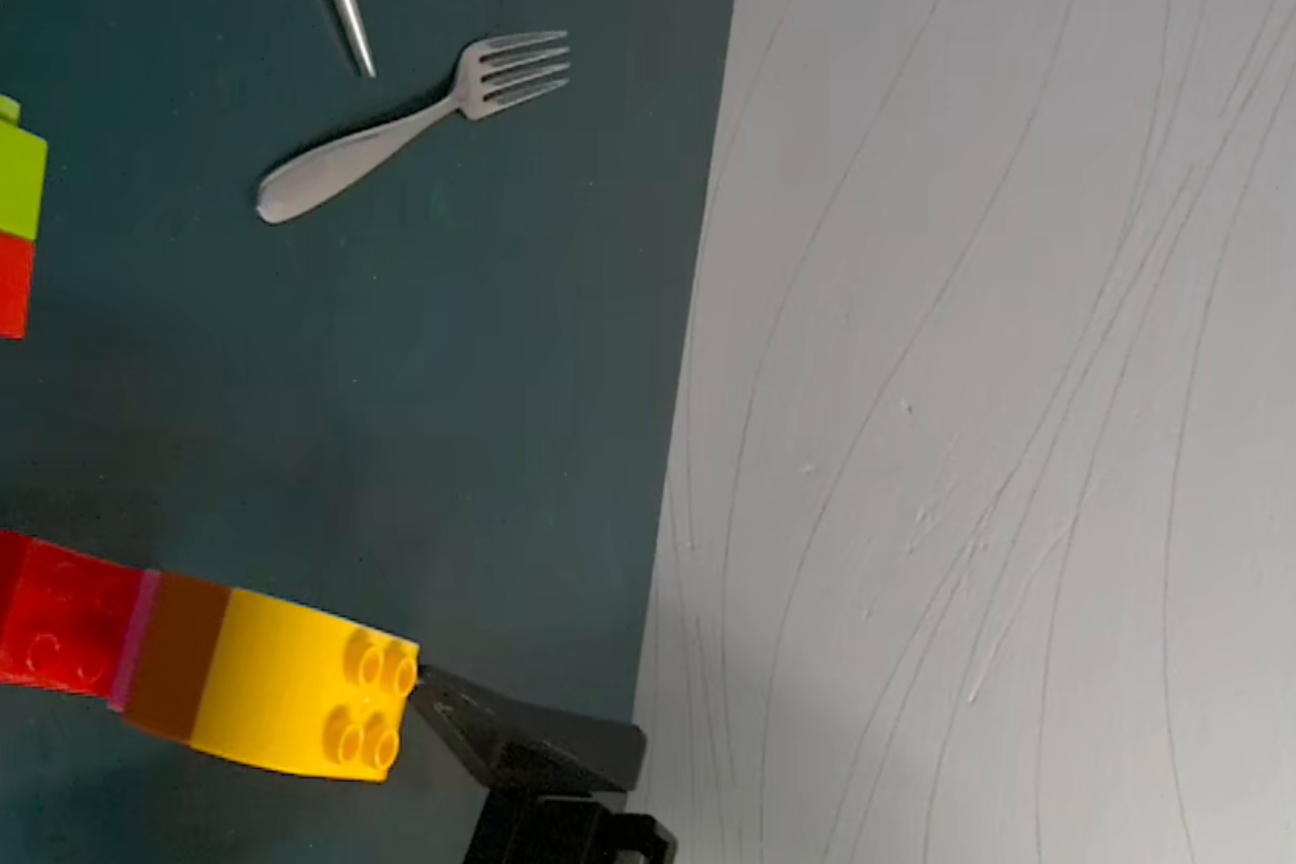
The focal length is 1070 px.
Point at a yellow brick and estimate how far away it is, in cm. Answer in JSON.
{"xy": [309, 678], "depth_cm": 23.1}
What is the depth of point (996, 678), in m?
0.730
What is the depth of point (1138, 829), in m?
0.696
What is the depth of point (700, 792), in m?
0.806
